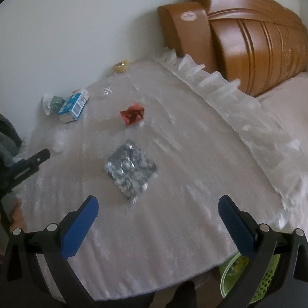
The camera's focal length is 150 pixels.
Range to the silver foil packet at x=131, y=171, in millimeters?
240

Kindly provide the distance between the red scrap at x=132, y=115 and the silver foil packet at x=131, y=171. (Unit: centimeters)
10.6

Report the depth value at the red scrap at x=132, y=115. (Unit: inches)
10.6

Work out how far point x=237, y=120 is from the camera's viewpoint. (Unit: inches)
8.9

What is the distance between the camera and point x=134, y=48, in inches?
16.3

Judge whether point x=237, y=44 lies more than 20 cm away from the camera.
yes

